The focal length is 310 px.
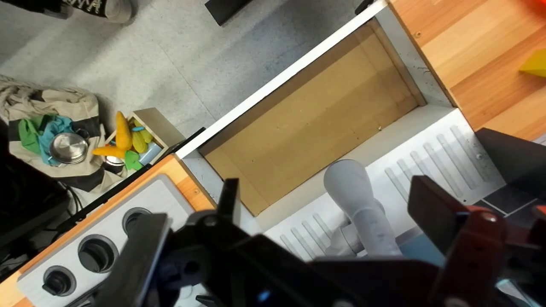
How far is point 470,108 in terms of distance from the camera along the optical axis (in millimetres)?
369

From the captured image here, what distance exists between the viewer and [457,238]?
99 mm

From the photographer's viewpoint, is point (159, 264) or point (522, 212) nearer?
point (159, 264)

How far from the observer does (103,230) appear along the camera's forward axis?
1.421ft

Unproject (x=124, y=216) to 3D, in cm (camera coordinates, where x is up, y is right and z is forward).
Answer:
(-8.6, -20.0, 42.5)

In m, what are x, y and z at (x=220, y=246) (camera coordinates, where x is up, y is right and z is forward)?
(-0.031, -0.017, 0.105)

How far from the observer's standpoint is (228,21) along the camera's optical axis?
907 millimetres

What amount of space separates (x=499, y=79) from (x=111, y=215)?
20.26 inches

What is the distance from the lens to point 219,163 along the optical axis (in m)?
0.51

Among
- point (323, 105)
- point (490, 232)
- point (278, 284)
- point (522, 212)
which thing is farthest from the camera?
point (323, 105)

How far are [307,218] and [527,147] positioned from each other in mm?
249

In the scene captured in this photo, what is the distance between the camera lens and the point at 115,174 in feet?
3.30

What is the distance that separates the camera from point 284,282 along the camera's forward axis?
8.1 centimetres

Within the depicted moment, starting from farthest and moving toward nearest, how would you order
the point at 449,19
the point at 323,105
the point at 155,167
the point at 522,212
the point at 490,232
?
the point at 323,105
the point at 155,167
the point at 449,19
the point at 522,212
the point at 490,232

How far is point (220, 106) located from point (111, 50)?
1.215 feet

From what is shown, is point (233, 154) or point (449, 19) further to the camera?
point (233, 154)

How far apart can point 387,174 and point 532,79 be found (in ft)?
0.62

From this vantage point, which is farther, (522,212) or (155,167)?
(155,167)

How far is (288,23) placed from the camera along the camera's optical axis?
2.948 ft

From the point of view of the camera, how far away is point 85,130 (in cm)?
93.5

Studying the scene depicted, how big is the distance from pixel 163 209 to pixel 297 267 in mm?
369

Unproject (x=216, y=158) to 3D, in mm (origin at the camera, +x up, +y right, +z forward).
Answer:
(-8, -91, 510)

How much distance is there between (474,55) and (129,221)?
474mm
